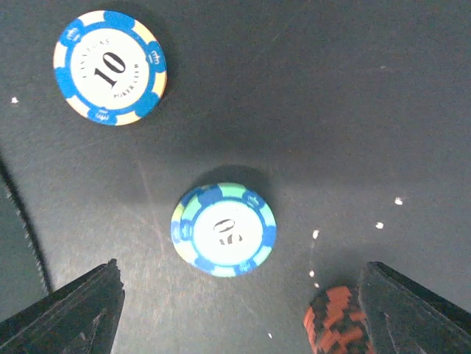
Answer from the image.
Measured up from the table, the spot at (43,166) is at 0 millimeters.
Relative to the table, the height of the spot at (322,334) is 17 millimeters.
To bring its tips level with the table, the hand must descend 34 millimeters.
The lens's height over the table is 119 millimeters.
